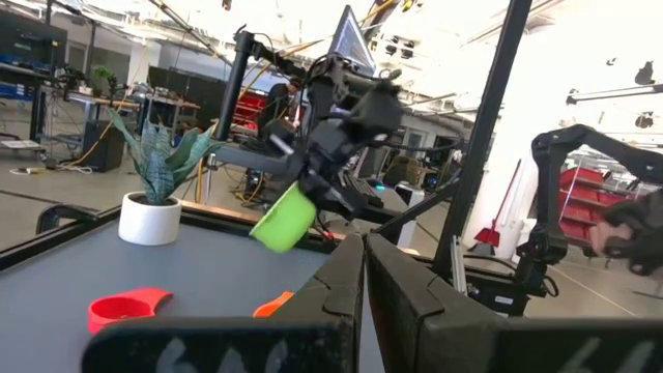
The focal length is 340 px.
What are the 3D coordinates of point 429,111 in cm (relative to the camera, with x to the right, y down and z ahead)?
(145.0, -119.5, 511.7)

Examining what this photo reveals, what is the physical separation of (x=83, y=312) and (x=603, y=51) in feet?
16.345

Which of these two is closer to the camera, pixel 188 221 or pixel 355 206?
pixel 355 206

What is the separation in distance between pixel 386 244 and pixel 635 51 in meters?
5.097

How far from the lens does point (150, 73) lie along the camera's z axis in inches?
189.29

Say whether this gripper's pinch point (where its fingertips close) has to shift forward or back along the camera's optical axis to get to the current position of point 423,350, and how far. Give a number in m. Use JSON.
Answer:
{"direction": "back", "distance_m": 0.052}

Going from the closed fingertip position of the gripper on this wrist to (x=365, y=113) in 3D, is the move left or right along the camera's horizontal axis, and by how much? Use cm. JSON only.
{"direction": "right", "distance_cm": 3.1}

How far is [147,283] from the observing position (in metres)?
0.485

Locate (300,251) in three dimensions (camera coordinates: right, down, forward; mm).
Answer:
(-75, 139, 756)

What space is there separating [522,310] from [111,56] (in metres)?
5.778

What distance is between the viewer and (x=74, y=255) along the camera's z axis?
506 millimetres

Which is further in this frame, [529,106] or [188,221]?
[529,106]

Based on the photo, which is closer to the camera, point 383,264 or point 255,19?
point 383,264

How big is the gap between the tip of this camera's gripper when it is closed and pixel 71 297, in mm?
469

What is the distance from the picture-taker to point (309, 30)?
4.782 meters

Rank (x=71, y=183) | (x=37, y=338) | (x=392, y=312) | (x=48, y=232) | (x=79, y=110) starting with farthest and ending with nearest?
(x=79, y=110) > (x=71, y=183) > (x=48, y=232) > (x=37, y=338) > (x=392, y=312)

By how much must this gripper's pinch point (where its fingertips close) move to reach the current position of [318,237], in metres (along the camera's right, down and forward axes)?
(-0.049, 0.097, 0.705)

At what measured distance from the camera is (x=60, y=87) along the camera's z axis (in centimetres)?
407.2

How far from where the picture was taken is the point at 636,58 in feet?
12.137

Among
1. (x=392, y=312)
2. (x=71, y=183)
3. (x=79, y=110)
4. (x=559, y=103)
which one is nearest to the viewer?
(x=392, y=312)

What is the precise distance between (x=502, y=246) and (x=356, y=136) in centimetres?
441.0

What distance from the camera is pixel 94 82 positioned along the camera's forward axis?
14.991ft

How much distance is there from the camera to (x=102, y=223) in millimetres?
620

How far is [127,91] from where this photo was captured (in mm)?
4746

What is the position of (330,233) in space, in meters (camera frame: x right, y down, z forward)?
(-0.009, 0.110, 0.845)

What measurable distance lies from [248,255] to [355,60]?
0.849 m

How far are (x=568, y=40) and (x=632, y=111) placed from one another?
1257 mm
